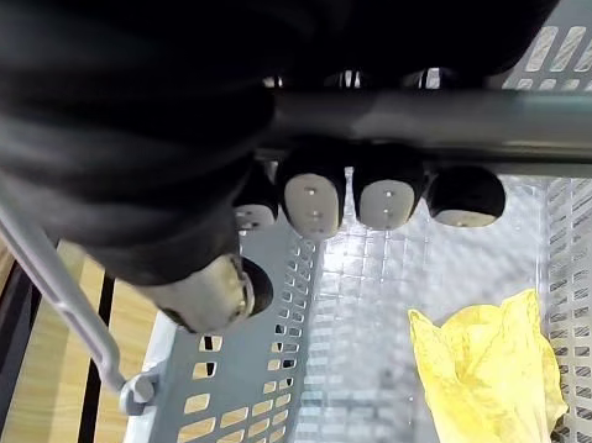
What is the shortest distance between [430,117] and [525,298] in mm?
235

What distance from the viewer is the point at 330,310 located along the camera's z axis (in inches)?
13.21

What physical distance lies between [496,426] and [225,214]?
0.26 meters

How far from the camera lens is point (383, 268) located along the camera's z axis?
1.095 feet

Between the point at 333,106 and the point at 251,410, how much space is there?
232 millimetres

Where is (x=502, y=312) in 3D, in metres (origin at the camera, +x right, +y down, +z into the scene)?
(0.153, 0.068, 0.267)

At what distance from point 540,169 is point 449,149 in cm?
2.5

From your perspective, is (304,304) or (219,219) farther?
(304,304)

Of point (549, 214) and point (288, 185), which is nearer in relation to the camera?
point (288, 185)

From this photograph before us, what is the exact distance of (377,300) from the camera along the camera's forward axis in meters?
0.33

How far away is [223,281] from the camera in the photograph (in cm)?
8.5

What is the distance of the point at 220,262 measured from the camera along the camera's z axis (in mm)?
80

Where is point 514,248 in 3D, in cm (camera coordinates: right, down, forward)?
(18.5, 2.3, 30.6)

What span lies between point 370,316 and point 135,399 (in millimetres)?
212

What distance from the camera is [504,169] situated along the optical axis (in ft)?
0.30

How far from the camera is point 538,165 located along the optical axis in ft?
0.29

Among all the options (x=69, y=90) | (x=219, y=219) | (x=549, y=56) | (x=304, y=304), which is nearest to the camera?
(x=69, y=90)

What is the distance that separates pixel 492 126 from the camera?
0.264 feet

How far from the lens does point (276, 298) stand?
27.5 centimetres

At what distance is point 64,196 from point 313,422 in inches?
12.37

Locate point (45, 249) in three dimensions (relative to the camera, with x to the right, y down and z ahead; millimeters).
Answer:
(-69, 8, 106)

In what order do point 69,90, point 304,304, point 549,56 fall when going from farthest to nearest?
point 304,304 > point 549,56 > point 69,90
